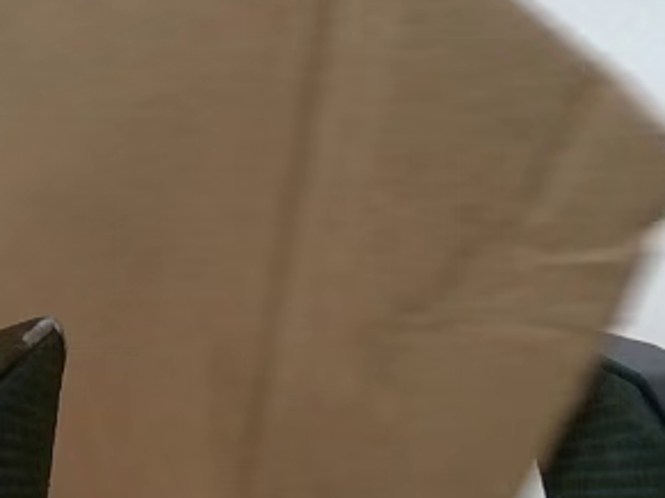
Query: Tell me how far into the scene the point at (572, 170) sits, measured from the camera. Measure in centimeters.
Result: 7.7cm
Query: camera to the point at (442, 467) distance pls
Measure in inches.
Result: 3.8in
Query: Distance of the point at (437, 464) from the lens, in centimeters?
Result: 9.8cm
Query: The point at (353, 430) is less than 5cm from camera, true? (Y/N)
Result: N
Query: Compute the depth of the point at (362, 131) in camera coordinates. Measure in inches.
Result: 3.7in
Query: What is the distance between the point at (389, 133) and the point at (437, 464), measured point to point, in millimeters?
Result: 36mm
